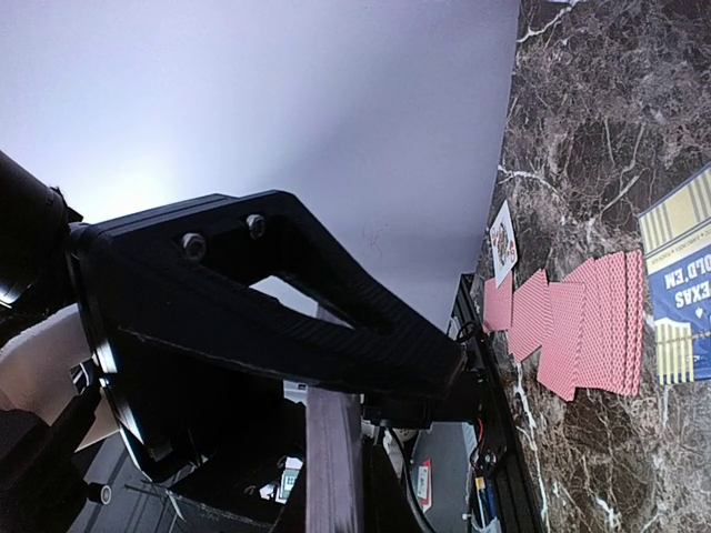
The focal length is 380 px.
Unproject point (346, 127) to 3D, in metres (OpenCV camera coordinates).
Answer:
(0.000, -0.188, 0.489)

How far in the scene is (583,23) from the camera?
0.22 meters

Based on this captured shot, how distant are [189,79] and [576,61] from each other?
0.48 m

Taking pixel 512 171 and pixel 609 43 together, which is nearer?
pixel 609 43

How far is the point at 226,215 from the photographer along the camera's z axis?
0.09m

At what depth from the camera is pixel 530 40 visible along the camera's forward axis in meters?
0.33

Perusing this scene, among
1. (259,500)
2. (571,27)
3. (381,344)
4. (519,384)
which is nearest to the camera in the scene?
(381,344)

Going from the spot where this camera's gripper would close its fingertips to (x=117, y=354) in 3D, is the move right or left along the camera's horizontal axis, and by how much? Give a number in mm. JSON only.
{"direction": "left", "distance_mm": 57}

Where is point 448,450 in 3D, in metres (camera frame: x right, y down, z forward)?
(0.156, 0.278, 0.520)

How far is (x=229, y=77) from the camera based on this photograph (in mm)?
460

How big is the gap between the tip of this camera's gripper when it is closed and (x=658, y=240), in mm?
178

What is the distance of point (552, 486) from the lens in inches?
9.30

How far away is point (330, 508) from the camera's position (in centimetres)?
6.0

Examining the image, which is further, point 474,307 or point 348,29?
point 474,307

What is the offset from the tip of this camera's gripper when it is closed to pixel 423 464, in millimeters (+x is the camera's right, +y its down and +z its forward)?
(149, 326, 560)

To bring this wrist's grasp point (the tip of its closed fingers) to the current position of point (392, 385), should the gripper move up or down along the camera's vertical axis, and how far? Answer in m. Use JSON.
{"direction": "up", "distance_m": 0.029}

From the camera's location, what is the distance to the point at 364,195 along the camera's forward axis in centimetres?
54.2

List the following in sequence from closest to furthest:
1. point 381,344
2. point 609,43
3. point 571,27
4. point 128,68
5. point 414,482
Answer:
point 381,344 < point 609,43 < point 571,27 < point 128,68 < point 414,482

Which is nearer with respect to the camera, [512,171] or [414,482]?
[512,171]

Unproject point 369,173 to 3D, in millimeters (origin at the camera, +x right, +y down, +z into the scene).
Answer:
(33, -131, 523)

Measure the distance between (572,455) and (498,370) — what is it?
0.17 meters

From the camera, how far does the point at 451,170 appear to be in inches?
19.86

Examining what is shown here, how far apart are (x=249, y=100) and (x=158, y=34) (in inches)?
6.89

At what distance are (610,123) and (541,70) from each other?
5.55 inches

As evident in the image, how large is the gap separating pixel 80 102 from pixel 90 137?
0.207 feet

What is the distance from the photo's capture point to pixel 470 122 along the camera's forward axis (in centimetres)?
46.4

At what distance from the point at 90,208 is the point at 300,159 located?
42.3 cm
